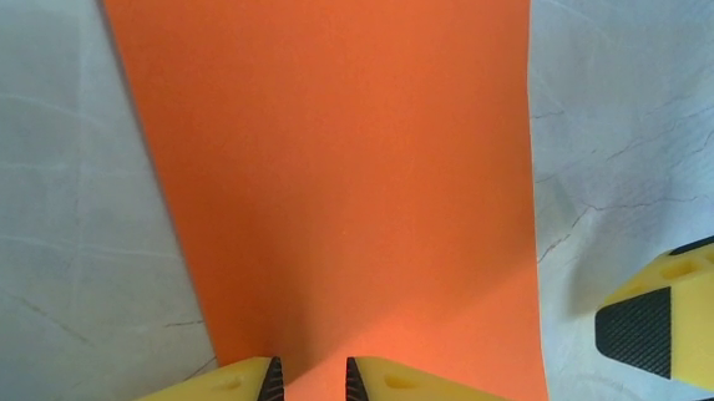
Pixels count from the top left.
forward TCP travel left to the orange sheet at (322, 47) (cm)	2.2
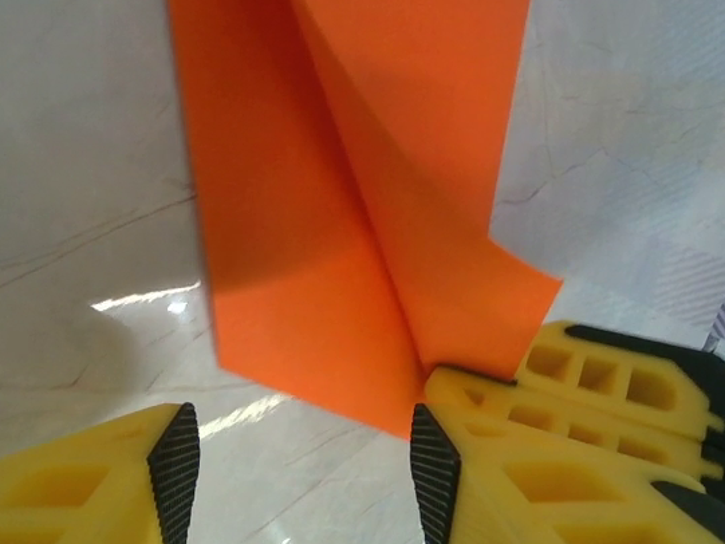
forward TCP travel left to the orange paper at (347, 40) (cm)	3.9
